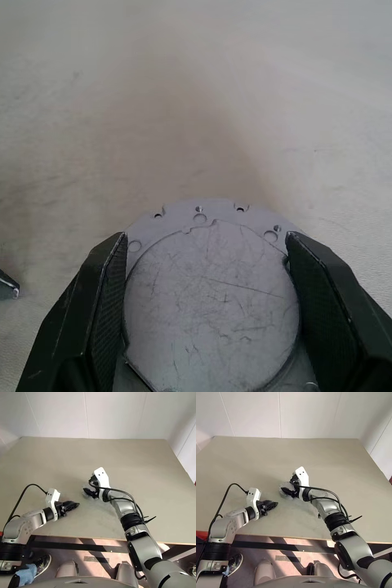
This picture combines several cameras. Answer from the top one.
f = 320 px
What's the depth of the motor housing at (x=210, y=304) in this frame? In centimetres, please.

8.8

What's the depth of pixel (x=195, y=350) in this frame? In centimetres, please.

8.0

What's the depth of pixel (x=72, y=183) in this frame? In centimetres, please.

16.3

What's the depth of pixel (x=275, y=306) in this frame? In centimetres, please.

8.8

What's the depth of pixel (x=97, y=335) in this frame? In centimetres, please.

6.5

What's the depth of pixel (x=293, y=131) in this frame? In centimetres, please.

18.1

